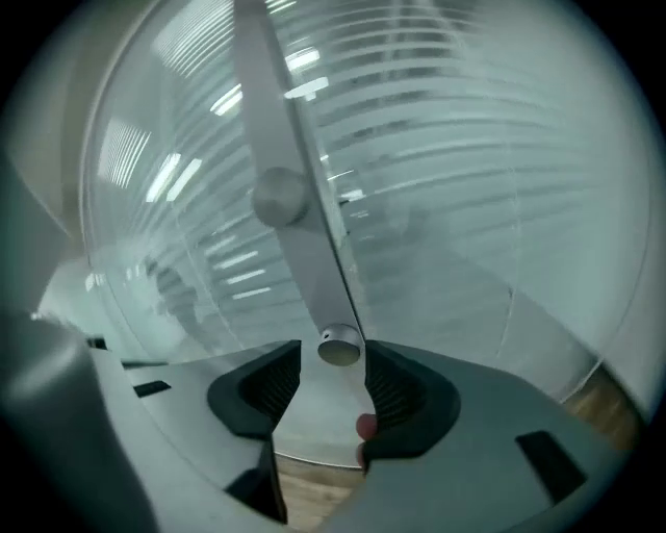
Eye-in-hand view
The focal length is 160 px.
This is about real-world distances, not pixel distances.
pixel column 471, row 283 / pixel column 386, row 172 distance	13.3 centimeters
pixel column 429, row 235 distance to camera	12.0 centimeters
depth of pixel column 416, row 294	13.9 centimeters
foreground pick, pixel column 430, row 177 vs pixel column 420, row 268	pixel column 430, row 177
